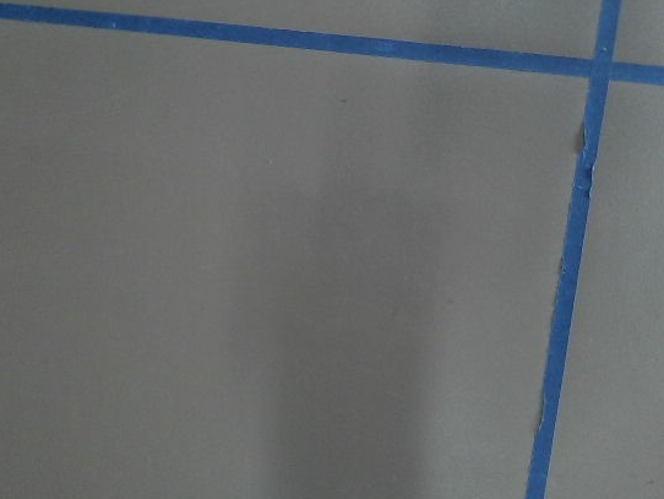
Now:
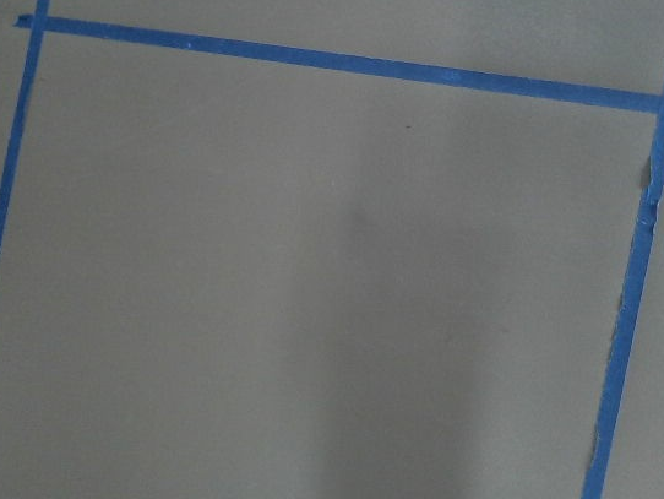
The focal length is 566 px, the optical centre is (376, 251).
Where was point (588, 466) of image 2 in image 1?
[537, 429]
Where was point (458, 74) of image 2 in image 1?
[392, 44]
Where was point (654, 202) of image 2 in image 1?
[590, 166]
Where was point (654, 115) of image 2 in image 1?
[586, 79]
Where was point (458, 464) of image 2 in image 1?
[410, 435]
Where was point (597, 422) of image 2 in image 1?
[543, 385]
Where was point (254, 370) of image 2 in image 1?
[201, 356]
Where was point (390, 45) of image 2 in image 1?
[321, 18]
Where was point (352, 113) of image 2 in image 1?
[286, 89]
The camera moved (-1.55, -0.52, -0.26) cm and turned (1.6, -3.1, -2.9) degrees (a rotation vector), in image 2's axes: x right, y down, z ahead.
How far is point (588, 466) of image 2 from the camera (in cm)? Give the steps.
Match in image 1: (537, 429)
Lens distortion: small
Without the rotation = (537, 429) rotated by (-1.6, 3.1, 2.9) degrees = (562, 459)
Disparity in x = 562 - 588 = -26 px
Pixels from centre = 562 - 376 = 186 px
Depth = (focal length * move right - pixels from centre * move ahead) / disparity = (566 * (-1.55) - 186 * (-0.26)) / (-26) = (-877.3 - (-48.36)) / (-26) = -828.94 / (-26) = 31.9 cm
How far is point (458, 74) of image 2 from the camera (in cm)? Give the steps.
Match in image 1: (392, 44)
Lens distortion: small
Without the rotation = (392, 44) rotated by (-1.6, 3.1, 2.9) degrees = (432, 63)
Disparity in x = 432 - 458 = -26 px
Pixels from centre = 432 - 376 = 56 px
Depth = (focal length * move right - pixels from centre * move ahead) / disparity = (566 * (-1.55) - 56 * (-0.26)) / (-26) = (-877.3 - (-14.56)) / (-26) = -862.74 / (-26) = 33.2 cm
